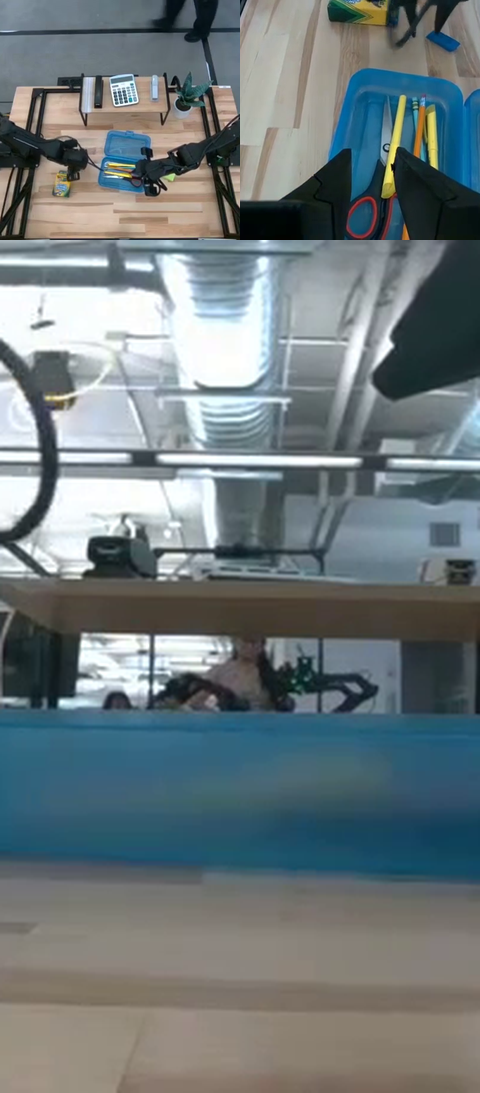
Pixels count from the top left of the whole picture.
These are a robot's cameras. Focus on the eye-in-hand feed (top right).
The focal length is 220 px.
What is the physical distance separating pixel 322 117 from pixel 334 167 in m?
0.216

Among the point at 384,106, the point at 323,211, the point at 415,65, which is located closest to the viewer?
the point at 323,211

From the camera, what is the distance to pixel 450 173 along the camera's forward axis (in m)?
0.247

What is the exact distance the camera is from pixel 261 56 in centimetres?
33.8

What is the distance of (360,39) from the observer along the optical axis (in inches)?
13.91

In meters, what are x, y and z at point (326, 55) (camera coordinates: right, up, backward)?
(-0.052, 0.100, -0.338)

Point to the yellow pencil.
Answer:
(393, 144)

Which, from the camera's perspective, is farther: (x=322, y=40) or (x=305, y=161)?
(x=322, y=40)

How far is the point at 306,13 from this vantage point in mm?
381

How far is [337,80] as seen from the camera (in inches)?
12.51

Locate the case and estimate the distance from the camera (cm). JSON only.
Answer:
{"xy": [357, 106], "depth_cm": 29.6}

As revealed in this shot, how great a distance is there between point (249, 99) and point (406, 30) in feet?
0.884

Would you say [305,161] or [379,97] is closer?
[305,161]

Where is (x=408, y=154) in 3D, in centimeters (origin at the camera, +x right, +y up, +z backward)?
(2.2, -1.6, -9.7)

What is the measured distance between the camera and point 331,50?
1.126ft

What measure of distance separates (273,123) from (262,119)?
0.67 inches

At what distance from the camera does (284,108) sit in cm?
29.6

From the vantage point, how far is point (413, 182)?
79mm
